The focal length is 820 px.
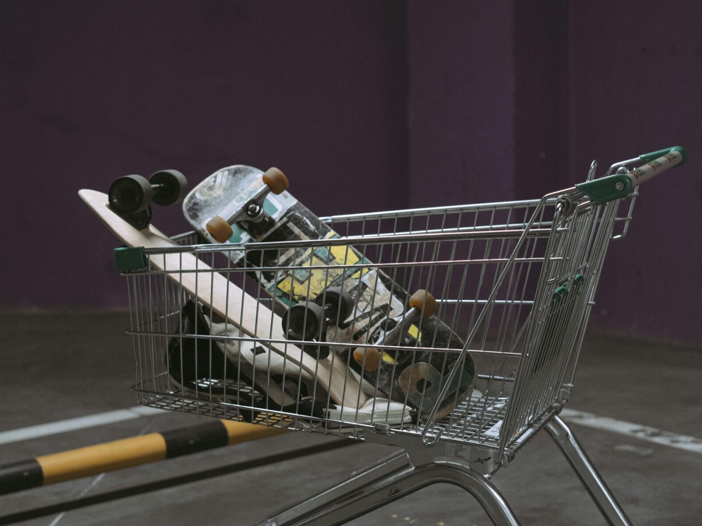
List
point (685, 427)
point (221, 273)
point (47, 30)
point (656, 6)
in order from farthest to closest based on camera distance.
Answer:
point (47, 30)
point (656, 6)
point (685, 427)
point (221, 273)

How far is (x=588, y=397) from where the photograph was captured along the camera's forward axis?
3534 mm

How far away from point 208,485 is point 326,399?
3.41ft

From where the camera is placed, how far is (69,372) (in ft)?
13.1

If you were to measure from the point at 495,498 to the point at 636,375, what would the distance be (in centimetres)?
280

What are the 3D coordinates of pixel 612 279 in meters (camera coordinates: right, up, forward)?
(1.55, -0.10, 4.85)

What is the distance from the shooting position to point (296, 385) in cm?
170

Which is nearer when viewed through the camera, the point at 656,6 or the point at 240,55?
the point at 656,6

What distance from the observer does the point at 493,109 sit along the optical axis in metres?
4.80

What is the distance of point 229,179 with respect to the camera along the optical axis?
2.02 metres

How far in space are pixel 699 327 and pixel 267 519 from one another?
3451 mm

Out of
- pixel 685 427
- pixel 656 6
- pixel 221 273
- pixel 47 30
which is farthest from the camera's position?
pixel 47 30

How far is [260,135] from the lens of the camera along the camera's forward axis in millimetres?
5603

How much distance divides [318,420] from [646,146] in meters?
3.66

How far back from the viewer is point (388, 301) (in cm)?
188

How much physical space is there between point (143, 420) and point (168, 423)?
4.1 inches

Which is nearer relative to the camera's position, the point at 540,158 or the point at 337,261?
the point at 337,261

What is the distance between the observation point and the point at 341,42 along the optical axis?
5.55m

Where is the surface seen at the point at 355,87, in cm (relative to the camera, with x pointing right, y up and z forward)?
(3, 121, 561)

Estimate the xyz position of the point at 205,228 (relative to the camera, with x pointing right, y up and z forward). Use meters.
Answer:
(-0.35, 0.08, 1.94)

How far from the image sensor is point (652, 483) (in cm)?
253

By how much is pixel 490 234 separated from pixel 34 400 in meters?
2.74

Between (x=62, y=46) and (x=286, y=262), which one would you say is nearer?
(x=286, y=262)
